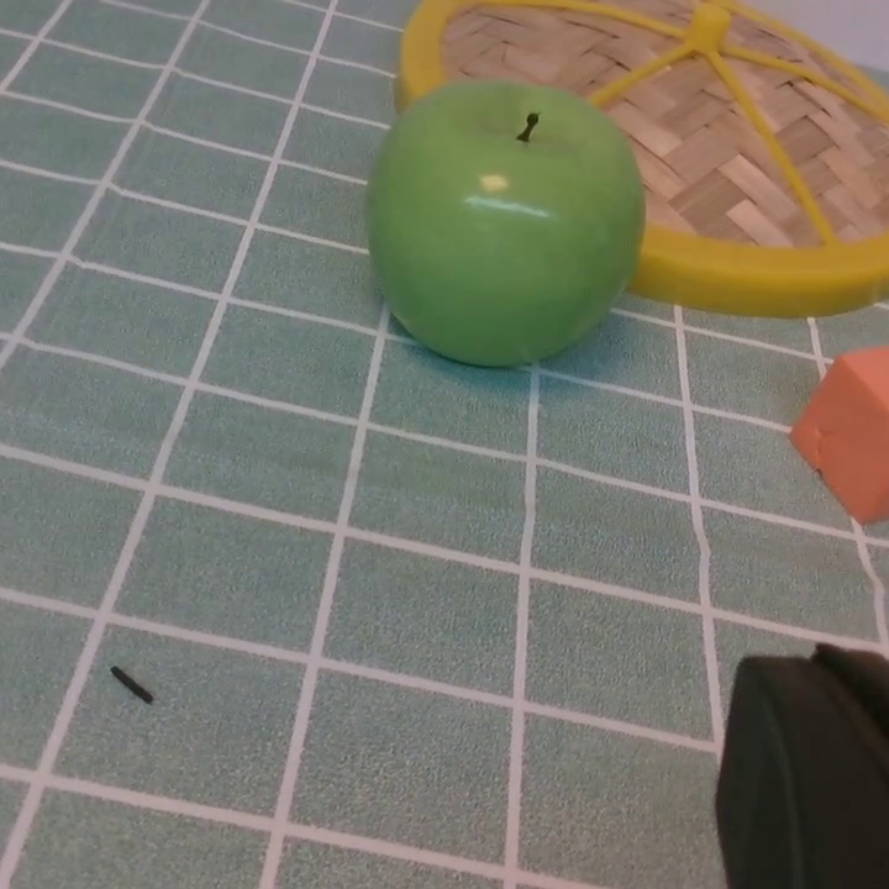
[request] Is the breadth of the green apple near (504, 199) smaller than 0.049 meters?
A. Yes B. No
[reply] B
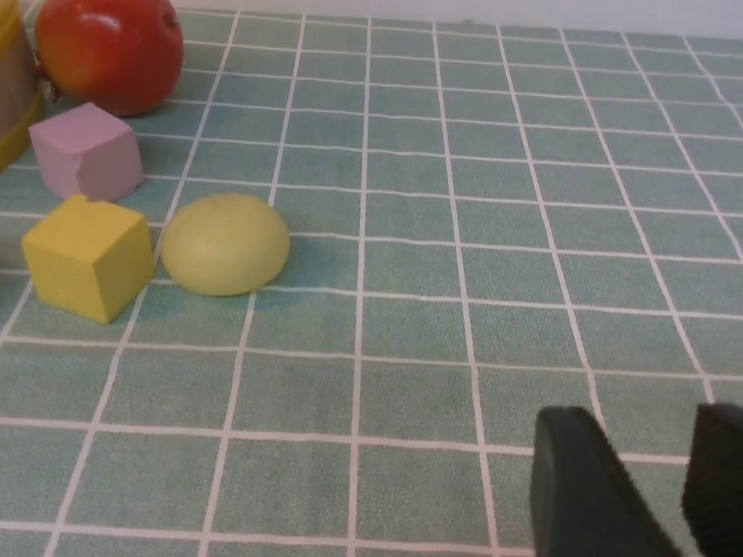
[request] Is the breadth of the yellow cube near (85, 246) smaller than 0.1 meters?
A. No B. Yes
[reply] B
